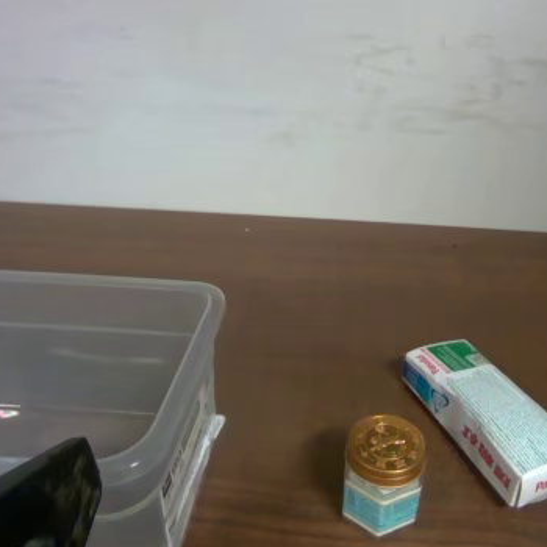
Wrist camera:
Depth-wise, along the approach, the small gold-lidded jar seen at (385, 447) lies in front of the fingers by 12.2 centimetres.
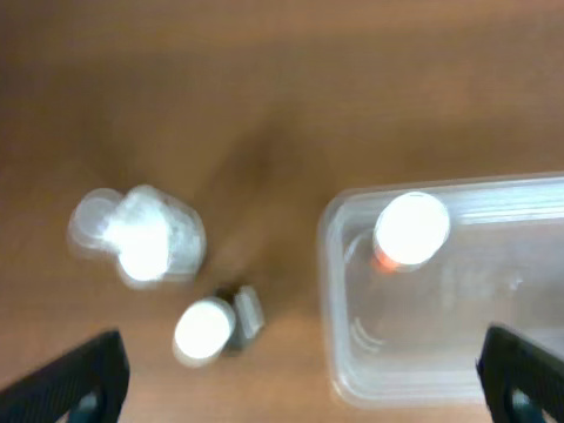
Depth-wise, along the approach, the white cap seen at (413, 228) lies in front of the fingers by 11.0 centimetres.
